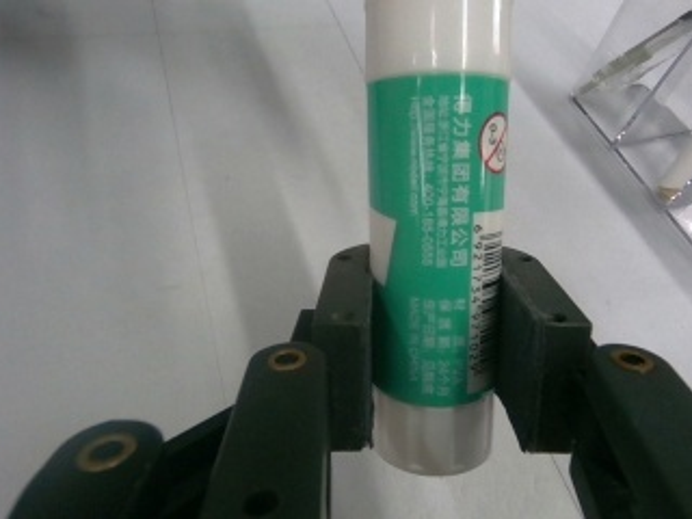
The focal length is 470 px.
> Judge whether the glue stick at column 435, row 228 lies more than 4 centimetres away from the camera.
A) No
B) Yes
B
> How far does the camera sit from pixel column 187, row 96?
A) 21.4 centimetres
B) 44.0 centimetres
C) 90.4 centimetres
A
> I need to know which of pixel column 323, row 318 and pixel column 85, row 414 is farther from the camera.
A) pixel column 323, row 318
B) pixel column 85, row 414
B
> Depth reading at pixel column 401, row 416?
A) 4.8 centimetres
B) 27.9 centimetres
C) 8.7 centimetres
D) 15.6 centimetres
C
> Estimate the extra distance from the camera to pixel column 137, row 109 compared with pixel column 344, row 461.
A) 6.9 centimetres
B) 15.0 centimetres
A
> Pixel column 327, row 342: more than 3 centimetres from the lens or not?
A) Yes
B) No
A
